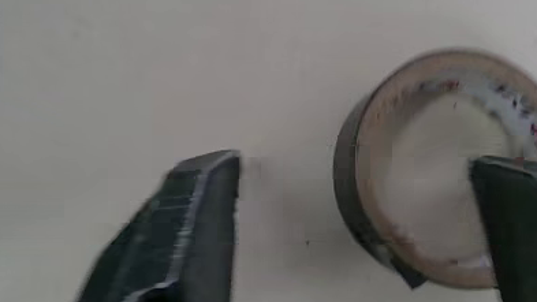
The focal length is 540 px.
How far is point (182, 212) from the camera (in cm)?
7.6
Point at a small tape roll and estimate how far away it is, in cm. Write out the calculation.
Location: (452, 105)
Edge pixels: (380, 261), (512, 65)
Size in the image = sqrt((512 - 380)**2 + (261 - 65)**2) = 236 px
Real size ~ 5.4 cm
Depth = focal length * real size / size in the image = 540 * 5.4 / 236 = 12.4 cm
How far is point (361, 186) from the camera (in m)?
0.104
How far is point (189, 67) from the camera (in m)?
0.119
